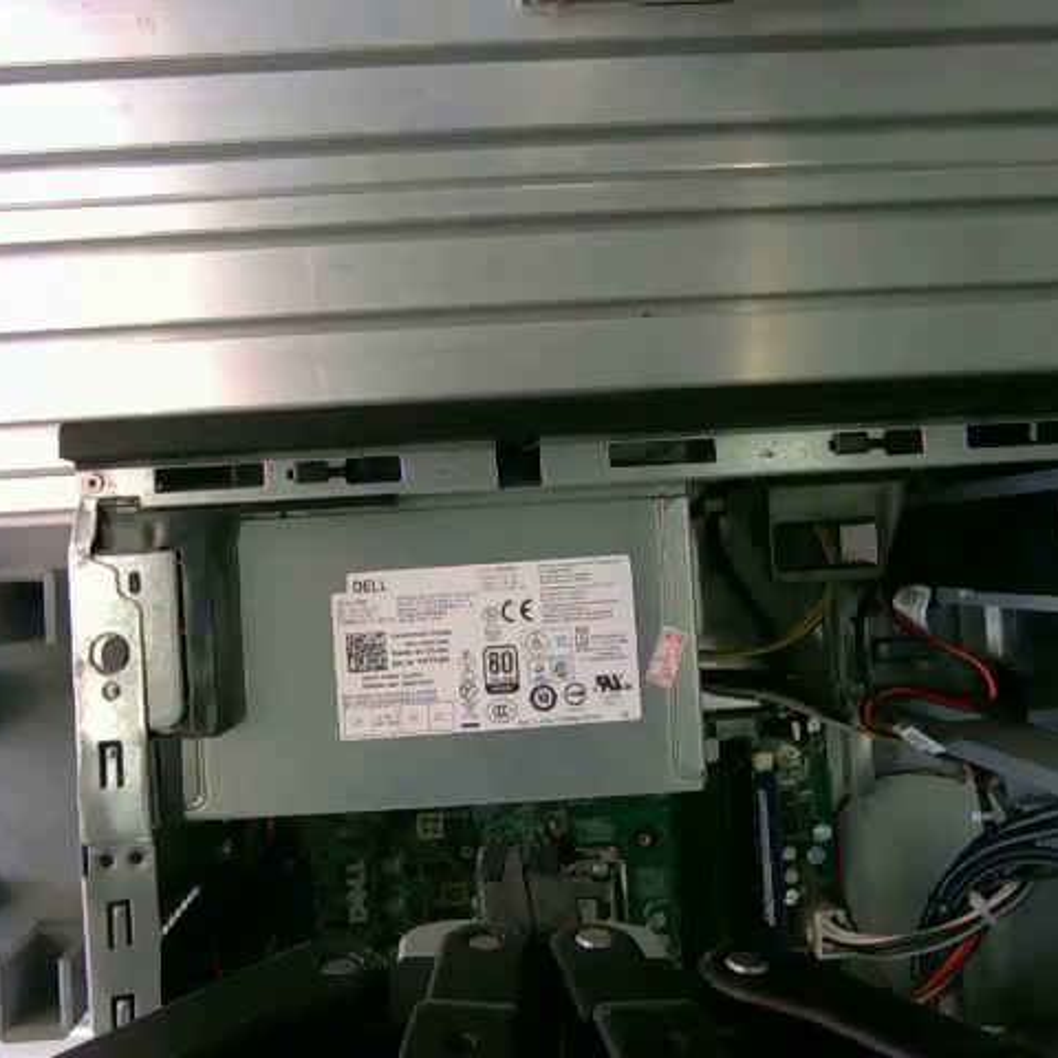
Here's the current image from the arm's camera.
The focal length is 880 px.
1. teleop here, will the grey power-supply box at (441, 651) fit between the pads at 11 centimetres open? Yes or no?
yes
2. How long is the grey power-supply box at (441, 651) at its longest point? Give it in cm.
11.5 centimetres
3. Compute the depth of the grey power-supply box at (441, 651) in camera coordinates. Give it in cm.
22.3 centimetres
